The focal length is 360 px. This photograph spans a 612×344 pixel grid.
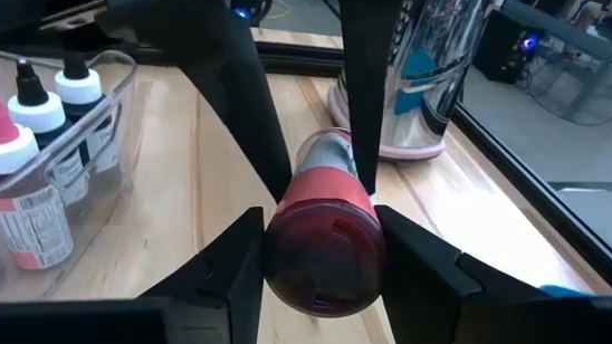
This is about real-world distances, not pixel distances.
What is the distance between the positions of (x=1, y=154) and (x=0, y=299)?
0.10 meters

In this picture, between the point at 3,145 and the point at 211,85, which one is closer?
the point at 211,85

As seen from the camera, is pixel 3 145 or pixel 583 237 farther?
pixel 583 237

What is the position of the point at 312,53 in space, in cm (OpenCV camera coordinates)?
(0.9, -18.6, 56.4)

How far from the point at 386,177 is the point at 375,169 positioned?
0.902 feet

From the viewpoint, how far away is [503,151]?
0.44 meters

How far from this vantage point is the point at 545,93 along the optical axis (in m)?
3.07

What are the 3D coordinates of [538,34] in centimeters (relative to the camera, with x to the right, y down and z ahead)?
(186.7, -110.7, 292.5)

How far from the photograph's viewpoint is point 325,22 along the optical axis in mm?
3272

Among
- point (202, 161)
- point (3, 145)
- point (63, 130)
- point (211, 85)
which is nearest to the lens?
point (211, 85)

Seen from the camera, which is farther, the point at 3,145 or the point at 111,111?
the point at 111,111

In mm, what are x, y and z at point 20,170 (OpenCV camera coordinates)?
(-146, -1, 178)

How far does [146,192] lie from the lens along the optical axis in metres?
0.30

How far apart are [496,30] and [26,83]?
11.845 ft

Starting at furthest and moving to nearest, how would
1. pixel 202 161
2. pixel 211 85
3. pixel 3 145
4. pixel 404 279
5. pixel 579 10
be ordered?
pixel 579 10, pixel 202 161, pixel 3 145, pixel 211 85, pixel 404 279

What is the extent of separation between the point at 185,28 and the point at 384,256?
0.08m

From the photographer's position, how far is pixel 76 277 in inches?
9.19

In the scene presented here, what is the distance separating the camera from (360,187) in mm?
109

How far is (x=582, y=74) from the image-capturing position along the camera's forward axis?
113.18 inches

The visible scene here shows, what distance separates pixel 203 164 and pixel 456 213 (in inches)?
9.88

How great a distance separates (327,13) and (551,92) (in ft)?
6.83

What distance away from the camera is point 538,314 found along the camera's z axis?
0.145ft

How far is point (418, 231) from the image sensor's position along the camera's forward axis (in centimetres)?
8.7
